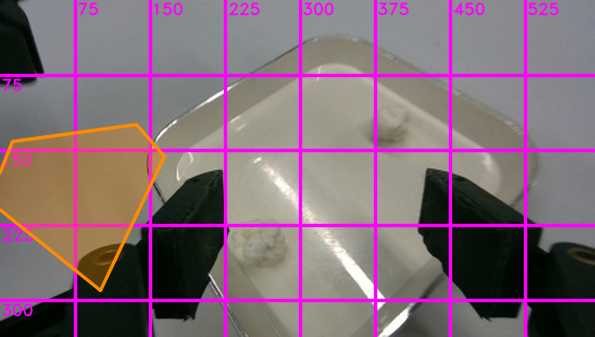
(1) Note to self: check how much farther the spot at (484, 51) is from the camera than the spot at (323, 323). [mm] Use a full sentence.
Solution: Seen from the camera, the spot at (484, 51) lies further off than the spot at (323, 323) by about 79 millimetres.
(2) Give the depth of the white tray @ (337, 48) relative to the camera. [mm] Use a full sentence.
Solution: The distance between the camera and the white tray @ (337, 48) comes out to 201 millimetres.
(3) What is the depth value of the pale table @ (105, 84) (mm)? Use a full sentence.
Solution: The pale table @ (105, 84) has a depth from the camera of 239 millimetres.
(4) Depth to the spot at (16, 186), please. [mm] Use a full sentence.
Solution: Relative to the camera, the spot at (16, 186) sits at a depth of 190 millimetres.
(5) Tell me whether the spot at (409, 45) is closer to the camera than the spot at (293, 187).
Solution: No.
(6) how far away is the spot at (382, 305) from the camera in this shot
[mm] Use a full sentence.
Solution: The distance between the lens and the spot at (382, 305) is 120 millimetres.
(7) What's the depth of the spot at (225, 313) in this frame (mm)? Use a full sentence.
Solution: Along the camera's viewing axis, the spot at (225, 313) is 129 millimetres out.
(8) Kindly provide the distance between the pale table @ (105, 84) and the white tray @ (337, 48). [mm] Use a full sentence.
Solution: The distance separating the pale table @ (105, 84) and the white tray @ (337, 48) is roughly 182 millimetres.
